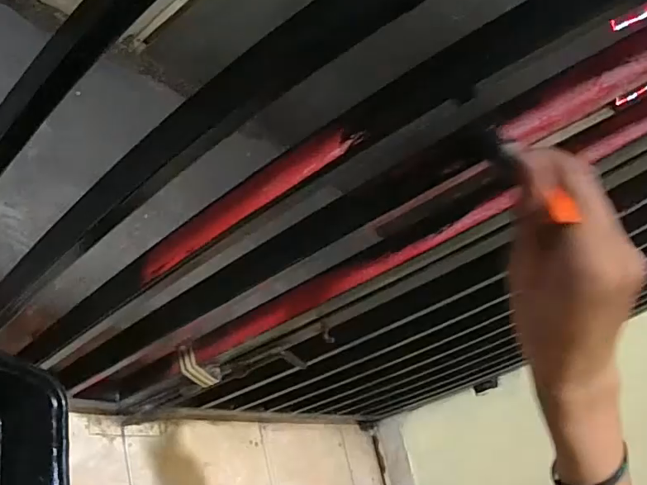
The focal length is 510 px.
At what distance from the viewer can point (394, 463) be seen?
1.508 metres

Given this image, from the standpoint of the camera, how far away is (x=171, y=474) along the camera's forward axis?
0.820m

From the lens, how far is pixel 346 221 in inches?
17.23

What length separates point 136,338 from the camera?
21.40 inches

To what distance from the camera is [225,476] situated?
93.6 cm

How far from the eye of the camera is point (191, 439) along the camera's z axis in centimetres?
91.1

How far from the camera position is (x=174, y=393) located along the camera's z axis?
2.321 feet

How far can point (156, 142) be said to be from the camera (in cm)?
31.6

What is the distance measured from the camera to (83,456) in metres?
0.682
